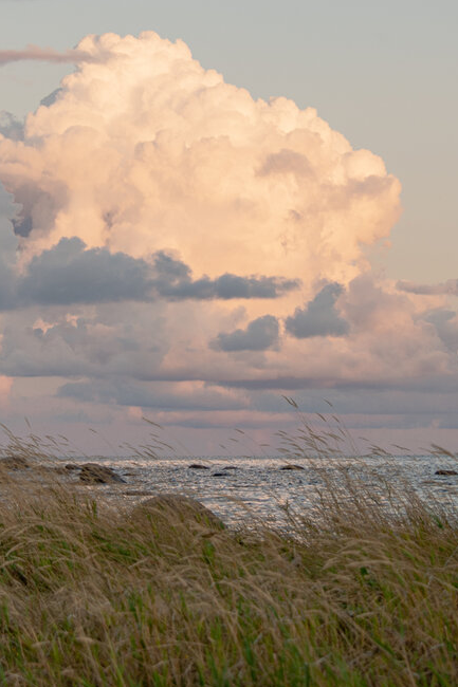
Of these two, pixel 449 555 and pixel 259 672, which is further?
pixel 449 555

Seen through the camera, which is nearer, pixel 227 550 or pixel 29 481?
pixel 227 550

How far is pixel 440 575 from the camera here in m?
6.76

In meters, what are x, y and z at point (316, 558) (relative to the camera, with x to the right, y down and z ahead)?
(0.73, 1.80, 8.16)

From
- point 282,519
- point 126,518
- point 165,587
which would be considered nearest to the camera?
point 165,587

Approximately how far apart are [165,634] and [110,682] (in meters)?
0.53

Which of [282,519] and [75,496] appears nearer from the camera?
[75,496]

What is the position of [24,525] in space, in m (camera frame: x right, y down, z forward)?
(-1.67, 1.50, 7.91)

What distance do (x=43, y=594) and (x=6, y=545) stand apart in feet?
5.28

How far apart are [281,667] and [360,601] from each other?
5.02 ft

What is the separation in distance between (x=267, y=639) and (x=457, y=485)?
1262cm

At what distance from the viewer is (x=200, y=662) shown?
5.12m

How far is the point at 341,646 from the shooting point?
5.71 m

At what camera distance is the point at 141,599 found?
610 centimetres

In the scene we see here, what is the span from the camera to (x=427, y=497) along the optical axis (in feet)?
32.8

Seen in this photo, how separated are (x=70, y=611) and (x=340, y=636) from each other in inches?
66.8

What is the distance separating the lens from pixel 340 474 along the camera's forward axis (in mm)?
10003

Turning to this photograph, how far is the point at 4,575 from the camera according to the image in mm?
7834

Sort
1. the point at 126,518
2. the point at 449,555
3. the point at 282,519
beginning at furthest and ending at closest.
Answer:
the point at 282,519 → the point at 126,518 → the point at 449,555

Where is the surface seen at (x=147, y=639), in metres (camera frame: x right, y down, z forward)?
(-0.45, 1.64, 5.37)

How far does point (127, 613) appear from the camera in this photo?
583 cm

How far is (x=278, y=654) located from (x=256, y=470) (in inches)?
884

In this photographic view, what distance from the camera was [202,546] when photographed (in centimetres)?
818
